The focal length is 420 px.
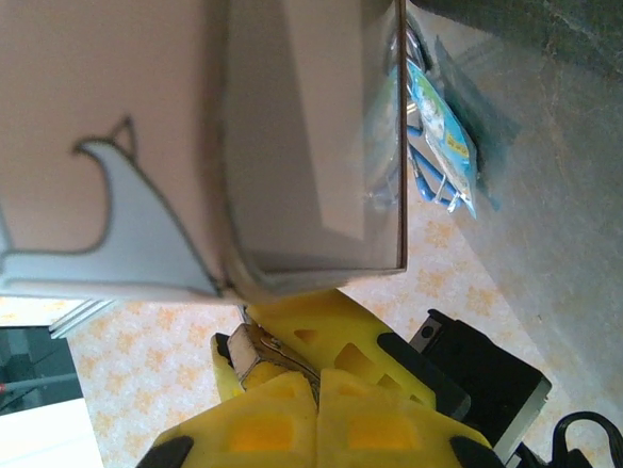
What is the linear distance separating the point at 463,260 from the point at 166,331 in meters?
0.635

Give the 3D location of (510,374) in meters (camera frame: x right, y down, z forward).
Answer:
(0.067, 0.047, 0.137)

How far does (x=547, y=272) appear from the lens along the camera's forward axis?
1.044 ft

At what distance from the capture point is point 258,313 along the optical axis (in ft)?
0.390

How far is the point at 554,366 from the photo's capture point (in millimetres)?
564

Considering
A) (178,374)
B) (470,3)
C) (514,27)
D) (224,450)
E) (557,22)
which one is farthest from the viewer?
(178,374)

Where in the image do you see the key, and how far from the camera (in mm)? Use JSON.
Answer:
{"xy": [283, 361], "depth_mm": 109}

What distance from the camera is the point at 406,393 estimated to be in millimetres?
116

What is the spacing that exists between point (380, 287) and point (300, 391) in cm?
74.4

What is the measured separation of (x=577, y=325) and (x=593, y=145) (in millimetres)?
228

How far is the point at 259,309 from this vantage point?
121mm

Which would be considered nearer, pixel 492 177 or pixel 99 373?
pixel 492 177

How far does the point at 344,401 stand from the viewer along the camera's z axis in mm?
75

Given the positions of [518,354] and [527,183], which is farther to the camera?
[518,354]

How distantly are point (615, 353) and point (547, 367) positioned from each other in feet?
1.356

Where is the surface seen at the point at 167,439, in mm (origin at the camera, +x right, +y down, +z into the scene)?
(-22, 31, 64)

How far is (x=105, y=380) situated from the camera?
3.087 ft

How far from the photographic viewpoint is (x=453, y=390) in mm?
120
